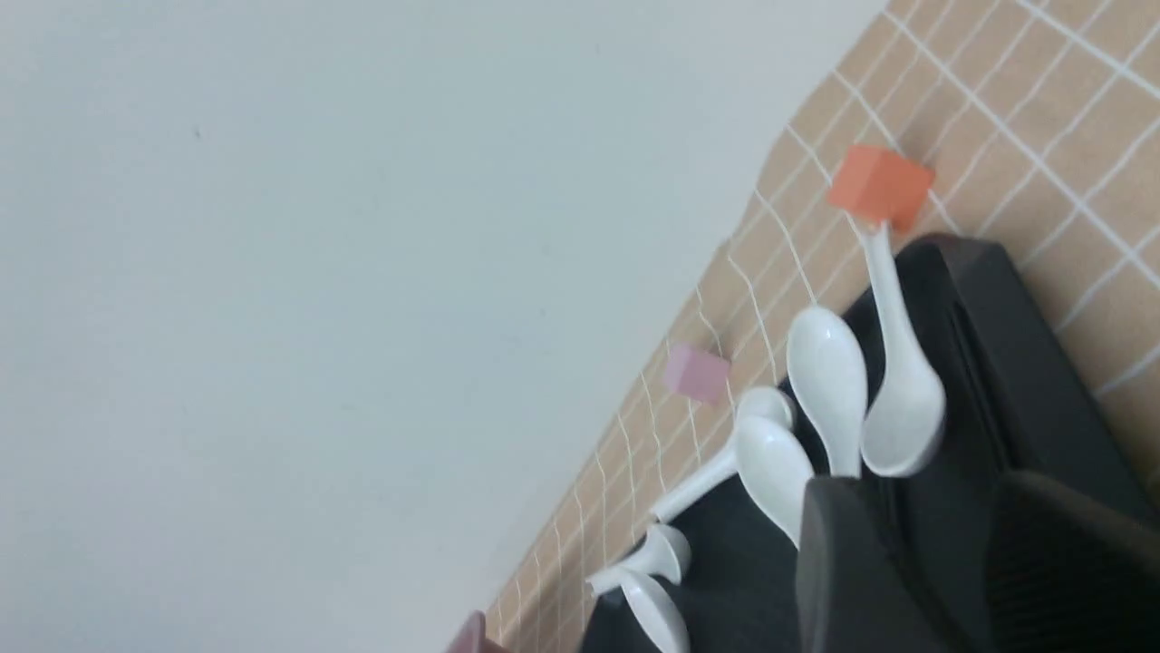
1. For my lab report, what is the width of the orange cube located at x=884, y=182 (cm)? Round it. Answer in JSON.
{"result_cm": 5}
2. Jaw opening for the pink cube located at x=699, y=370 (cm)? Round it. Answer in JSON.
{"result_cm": 4}
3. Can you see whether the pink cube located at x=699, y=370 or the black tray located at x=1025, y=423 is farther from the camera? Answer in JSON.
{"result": "pink cube"}
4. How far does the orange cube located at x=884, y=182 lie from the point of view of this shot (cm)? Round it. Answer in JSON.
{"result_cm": 42}
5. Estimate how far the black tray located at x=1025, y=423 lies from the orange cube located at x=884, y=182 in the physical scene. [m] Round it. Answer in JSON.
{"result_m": 0.18}
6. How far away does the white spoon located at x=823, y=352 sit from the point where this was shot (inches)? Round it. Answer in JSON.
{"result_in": 17}
